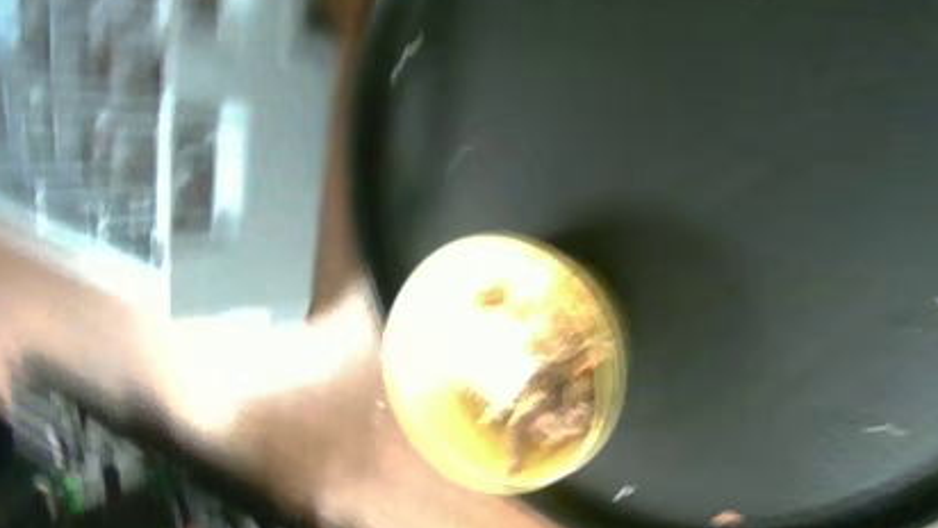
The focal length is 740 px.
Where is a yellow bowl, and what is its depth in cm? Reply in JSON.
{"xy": [442, 347], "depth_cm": 39.7}
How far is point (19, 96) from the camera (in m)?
0.513
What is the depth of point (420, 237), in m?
0.408
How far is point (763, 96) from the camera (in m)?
0.310
